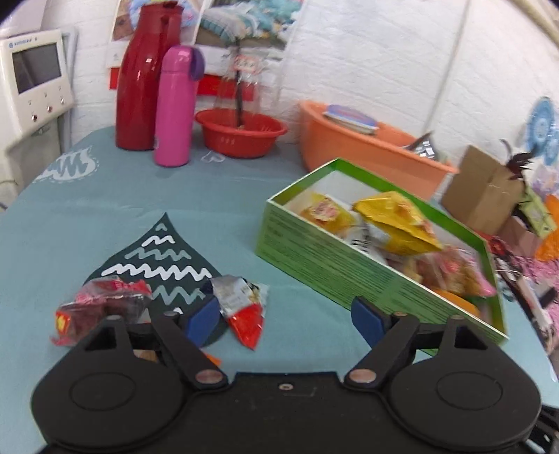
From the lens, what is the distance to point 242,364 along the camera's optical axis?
0.183m

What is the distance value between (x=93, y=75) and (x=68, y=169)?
28.2 cm

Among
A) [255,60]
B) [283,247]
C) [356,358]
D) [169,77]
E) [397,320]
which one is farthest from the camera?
[255,60]

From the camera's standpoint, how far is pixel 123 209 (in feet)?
0.926

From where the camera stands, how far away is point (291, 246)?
24.8cm

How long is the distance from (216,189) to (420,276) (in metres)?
0.291

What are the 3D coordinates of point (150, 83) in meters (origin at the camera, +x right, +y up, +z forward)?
(-0.240, 0.275, 0.352)

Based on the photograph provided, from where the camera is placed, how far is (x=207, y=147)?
1.561 feet

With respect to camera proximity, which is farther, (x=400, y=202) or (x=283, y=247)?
(x=283, y=247)

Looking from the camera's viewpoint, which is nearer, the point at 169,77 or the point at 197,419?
the point at 197,419

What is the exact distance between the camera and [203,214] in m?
0.314

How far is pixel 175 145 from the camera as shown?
36.8 cm

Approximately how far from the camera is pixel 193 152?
0.449 metres

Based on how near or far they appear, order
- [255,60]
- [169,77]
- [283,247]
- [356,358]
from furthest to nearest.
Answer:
[255,60]
[169,77]
[283,247]
[356,358]

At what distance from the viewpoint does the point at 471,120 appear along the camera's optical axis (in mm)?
617

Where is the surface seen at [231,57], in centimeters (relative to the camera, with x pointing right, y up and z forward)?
(-10.2, 33.6, 38.7)

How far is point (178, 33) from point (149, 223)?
13.94 inches

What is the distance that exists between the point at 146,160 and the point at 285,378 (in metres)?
0.447

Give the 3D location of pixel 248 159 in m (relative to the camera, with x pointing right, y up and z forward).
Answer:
(-0.072, 0.150, 0.473)

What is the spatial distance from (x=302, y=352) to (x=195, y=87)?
377 mm

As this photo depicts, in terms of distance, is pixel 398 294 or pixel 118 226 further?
pixel 118 226

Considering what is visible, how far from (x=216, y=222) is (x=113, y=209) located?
14.1cm

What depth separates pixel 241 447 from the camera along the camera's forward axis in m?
0.038
